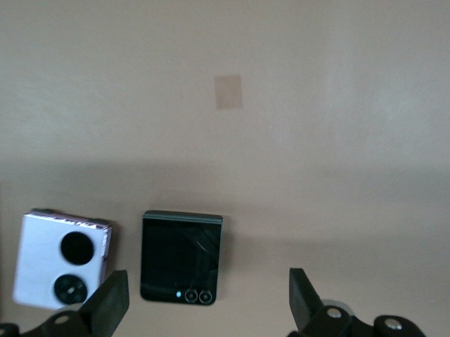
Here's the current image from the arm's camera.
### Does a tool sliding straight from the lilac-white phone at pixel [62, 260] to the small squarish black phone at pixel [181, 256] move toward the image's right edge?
yes

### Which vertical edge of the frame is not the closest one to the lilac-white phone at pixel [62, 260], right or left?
right

